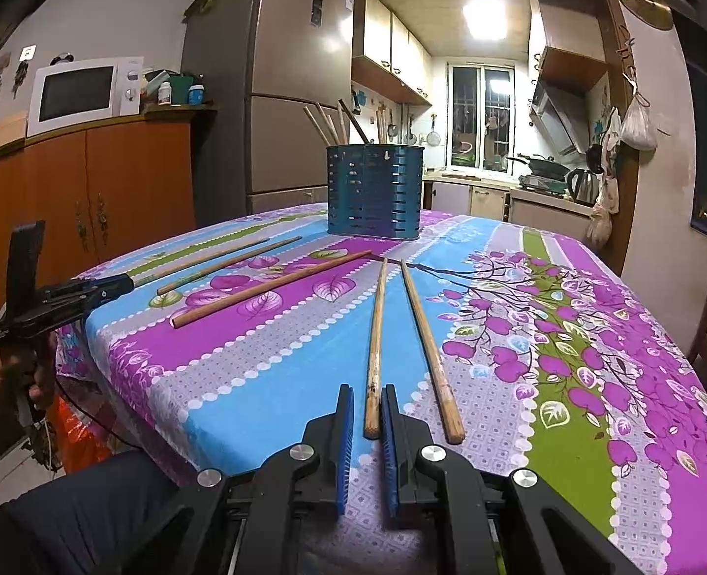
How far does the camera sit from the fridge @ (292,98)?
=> It's 93.3cm away.
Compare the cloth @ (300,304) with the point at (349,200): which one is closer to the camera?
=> The cloth @ (300,304) is closer.
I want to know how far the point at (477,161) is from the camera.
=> Somewhere near 309.0cm.
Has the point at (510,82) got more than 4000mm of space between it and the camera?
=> No
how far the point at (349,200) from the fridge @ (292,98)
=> It comes to 78.0cm.
